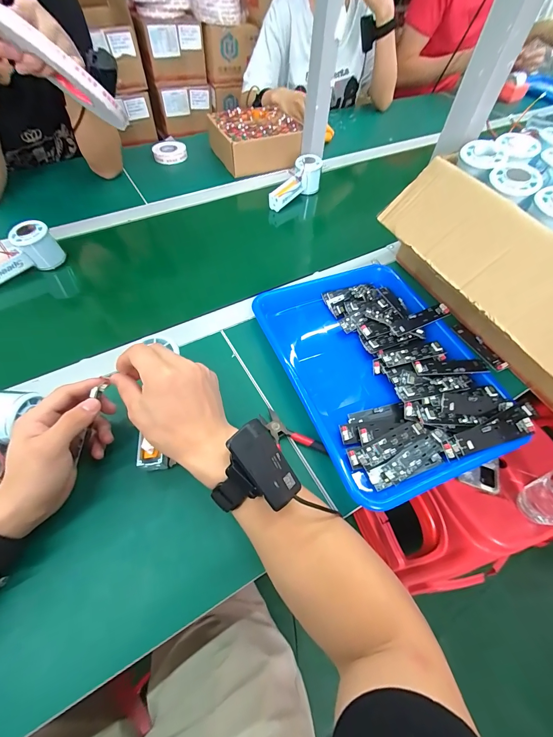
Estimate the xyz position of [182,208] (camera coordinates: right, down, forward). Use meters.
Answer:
(-0.200, -0.341, 0.661)

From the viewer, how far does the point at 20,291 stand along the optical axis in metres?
0.53

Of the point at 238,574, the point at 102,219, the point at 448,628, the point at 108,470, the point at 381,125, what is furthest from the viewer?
the point at 381,125

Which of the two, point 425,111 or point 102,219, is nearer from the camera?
point 102,219

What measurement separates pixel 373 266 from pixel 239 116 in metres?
0.55

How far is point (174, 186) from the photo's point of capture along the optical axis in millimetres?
832

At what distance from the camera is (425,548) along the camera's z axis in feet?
2.25

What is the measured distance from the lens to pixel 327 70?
2.004ft

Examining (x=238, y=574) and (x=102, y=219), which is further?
(x=102, y=219)

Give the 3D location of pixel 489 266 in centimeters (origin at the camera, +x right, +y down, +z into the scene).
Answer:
(24.9, -11.9, 36.4)

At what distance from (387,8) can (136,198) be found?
84.9 cm

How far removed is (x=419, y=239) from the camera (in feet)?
1.38

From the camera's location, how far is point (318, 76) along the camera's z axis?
0.61 metres

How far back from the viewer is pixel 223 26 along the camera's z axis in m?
1.19

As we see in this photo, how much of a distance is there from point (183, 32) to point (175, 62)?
0.399ft

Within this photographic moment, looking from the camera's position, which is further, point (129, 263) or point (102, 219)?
point (129, 263)

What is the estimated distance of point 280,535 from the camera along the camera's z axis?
26.8 cm

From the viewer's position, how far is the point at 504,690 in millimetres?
800

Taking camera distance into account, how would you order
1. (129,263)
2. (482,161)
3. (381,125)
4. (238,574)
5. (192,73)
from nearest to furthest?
(238,574)
(482,161)
(129,263)
(381,125)
(192,73)

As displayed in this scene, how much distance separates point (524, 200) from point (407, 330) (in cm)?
19.7

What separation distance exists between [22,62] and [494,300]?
2.130ft

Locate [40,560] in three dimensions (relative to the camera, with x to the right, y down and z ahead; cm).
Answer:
(-22.7, 18.5, 29.8)

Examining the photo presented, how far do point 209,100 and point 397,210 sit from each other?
54.90 inches
